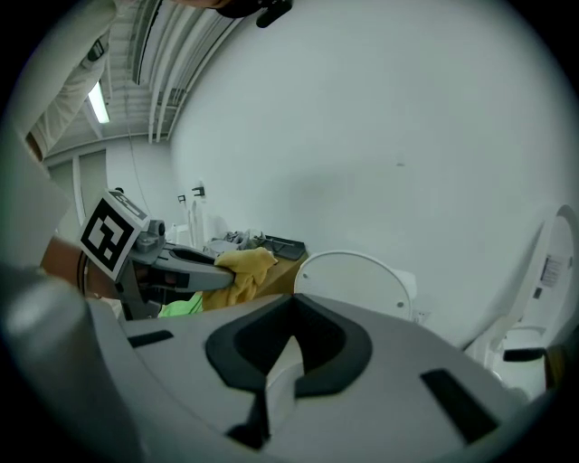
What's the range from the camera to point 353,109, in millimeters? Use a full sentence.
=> The z-distance from the camera to point 353,109 is 369 mm.
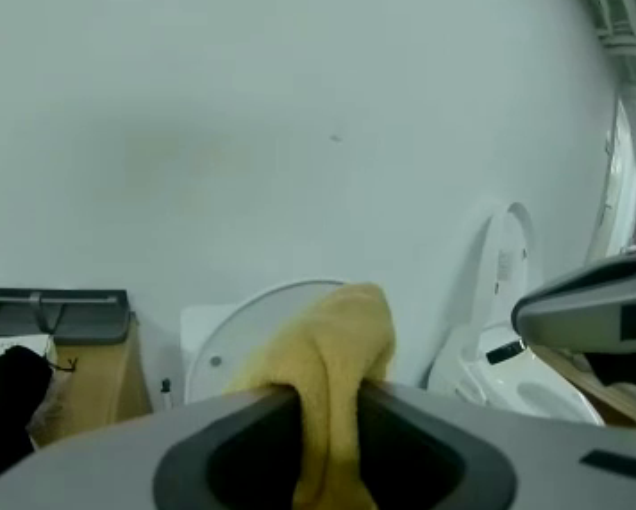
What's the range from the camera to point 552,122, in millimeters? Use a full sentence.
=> The z-distance from the camera to point 552,122 is 890 mm.
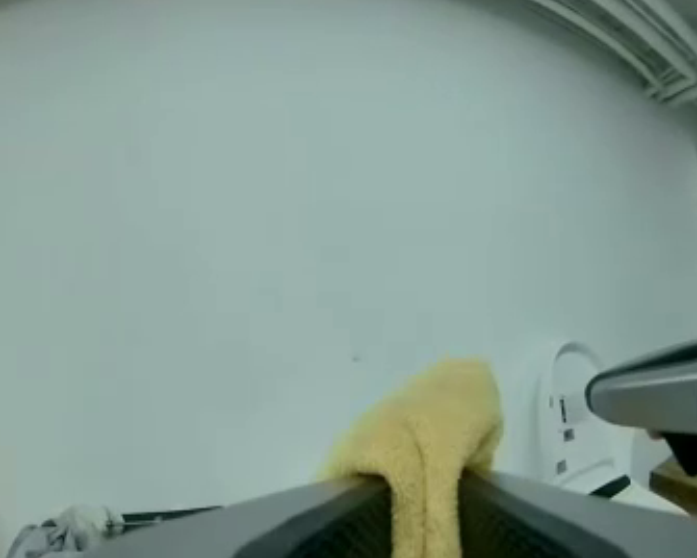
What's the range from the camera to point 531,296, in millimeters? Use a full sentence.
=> The z-distance from the camera to point 531,296 is 897 mm.
